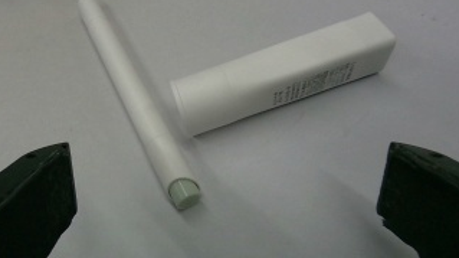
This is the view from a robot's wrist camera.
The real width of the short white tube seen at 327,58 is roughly 0.024 metres.
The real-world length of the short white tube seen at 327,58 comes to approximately 0.088 metres.
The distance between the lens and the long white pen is 0.115 metres.
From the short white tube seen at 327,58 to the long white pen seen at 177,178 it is 0.073 metres.
